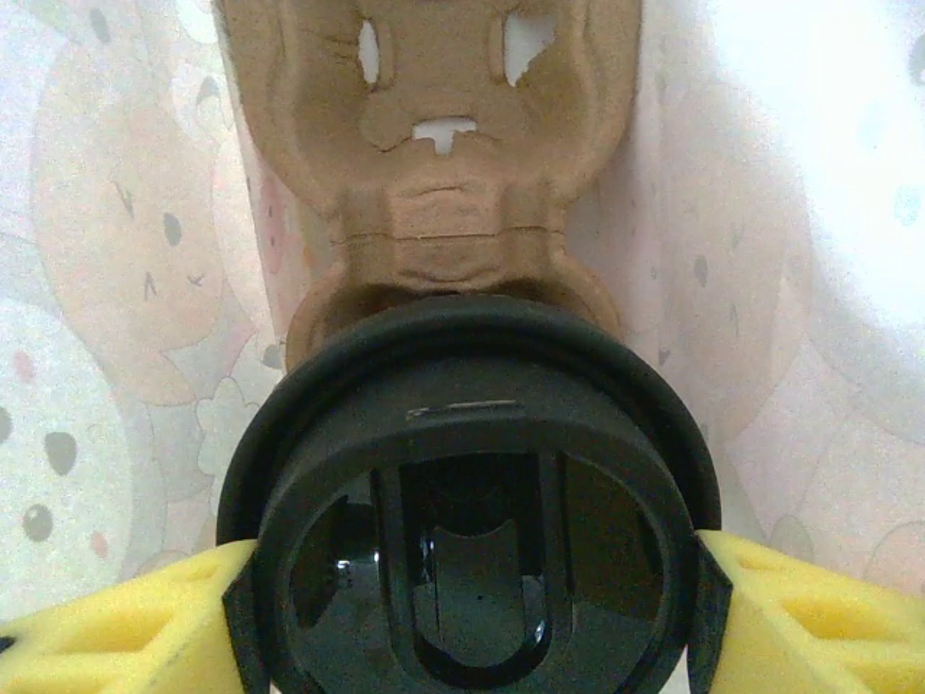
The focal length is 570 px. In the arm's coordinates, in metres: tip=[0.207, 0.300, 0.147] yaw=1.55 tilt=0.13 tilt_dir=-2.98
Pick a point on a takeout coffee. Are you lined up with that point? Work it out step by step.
Takeout coffee: at (471, 550)
Going straight down, the gripper lands at: (477, 568)
Offset right in the picture ≈ 0.000 m
Offset up in the picture ≈ 0.010 m
Picture right, in the arm's axes = (cos(yaw), sin(yaw)) = (cos(1.55), sin(1.55)) = (0.021, 1.000)
Picture up, in the arm's axes = (-sin(yaw), cos(yaw)) = (-1.000, 0.021)
Move = offset right · picture right + offset up · picture up = 0.000 · (0.021, 1.000) + 0.010 · (-1.000, 0.021) = (-0.010, 0.000) m
Goal = tip + move = (0.207, 0.300) + (-0.010, 0.000) = (0.197, 0.300) m
Length of the move = √((-0.010)² + 0.000²) = 0.010 m
Lined up (within 0.02 m)? 0.010 < 0.02, so yes
